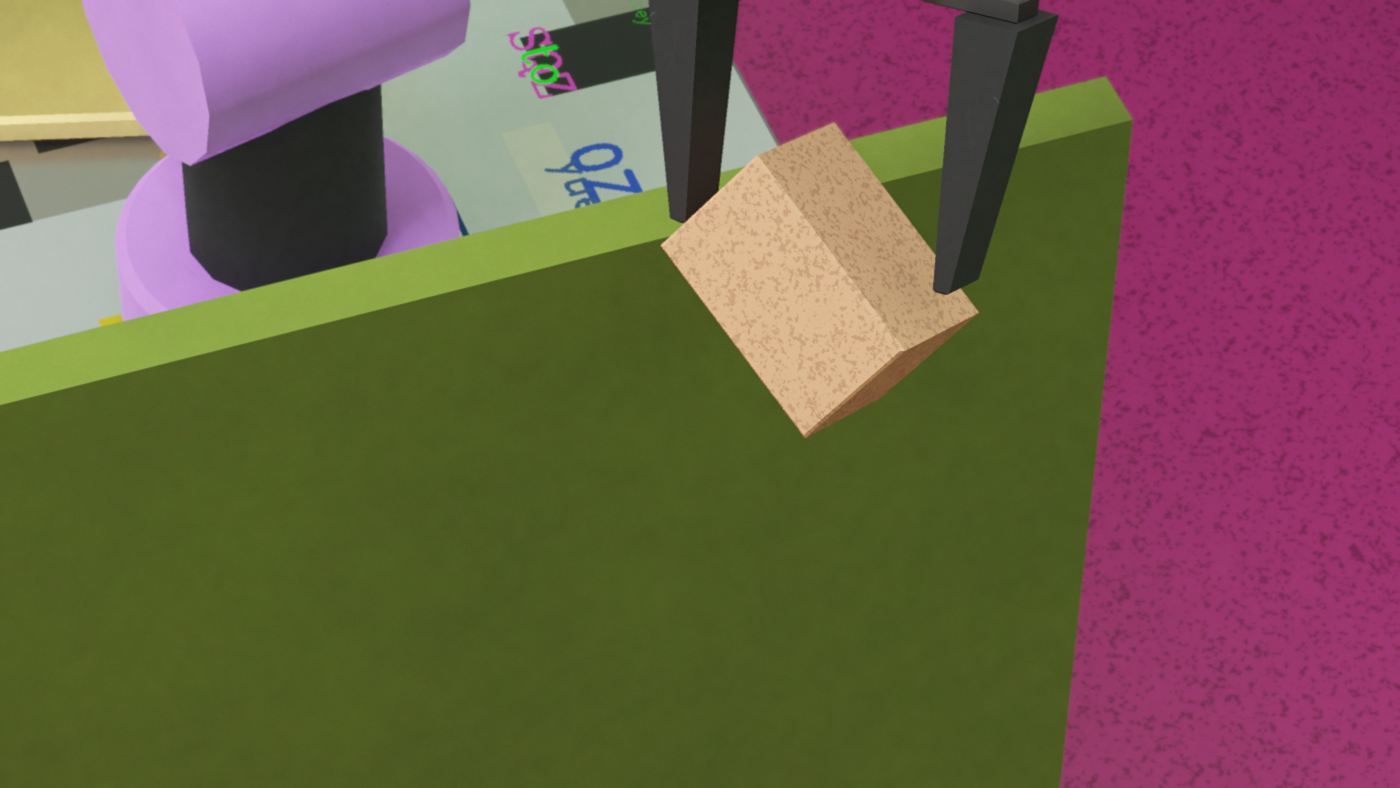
depth of the box at column 817, row 278
(Unit: meters) Leave out the unit. 1.31
What's the distance to point column 142, row 587 from the camera position? (Unit: meters) Leave out the unit. 1.45
Report the depth value at point column 334, row 197. (Unit: meters) Leave out the unit. 1.65
Of the two, point column 956, row 337 and point column 567, row 80, which one is farther back? point column 567, row 80
